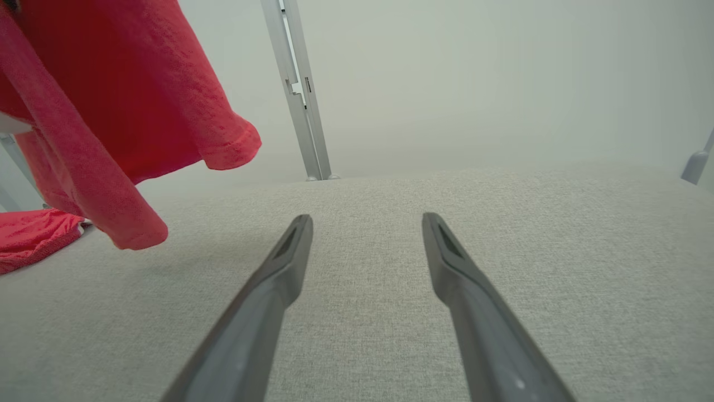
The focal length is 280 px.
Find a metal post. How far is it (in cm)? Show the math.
Position in the image: (301, 112)
Edge pixels: (284, 92), (313, 85)
Span in pixels = √((313 - 284)² + (92 - 85)²) = 30 px
Actual span ≈ 7.7 cm
Depth = focal length · actual span / span in pixels = 280 · 7.7 / 30 = 71.9 cm
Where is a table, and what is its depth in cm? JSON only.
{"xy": [502, 252], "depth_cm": 25.6}
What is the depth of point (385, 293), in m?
0.23
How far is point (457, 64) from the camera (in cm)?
61.0
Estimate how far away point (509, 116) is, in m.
0.65
